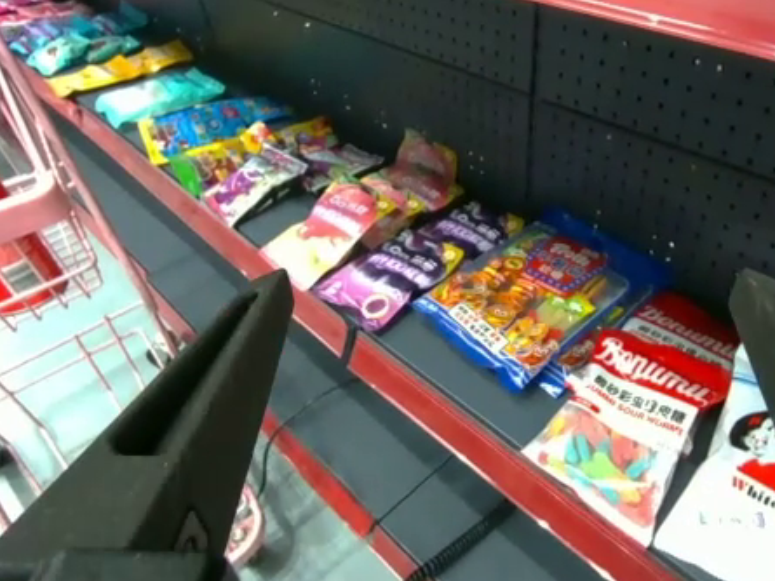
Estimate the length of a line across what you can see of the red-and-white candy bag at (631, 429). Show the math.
Actual size: about 10.2 cm
Edge pixels: (569, 398), (678, 453)
Apparent size = sqrt((678 - 569)^2 + (453 - 398)^2) = 122 px
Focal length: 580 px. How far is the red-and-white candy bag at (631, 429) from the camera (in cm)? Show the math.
Distance = focal length * actual size / apparent size = 580 * 10.2 / 122 = 48.5 cm
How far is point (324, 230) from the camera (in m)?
0.735
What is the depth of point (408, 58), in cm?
79.2
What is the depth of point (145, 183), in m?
0.945
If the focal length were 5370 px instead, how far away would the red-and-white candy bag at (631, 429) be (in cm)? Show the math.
Distance = focal length * actual size / apparent size = 5370 * 10.2 / 122 = 449.0 cm
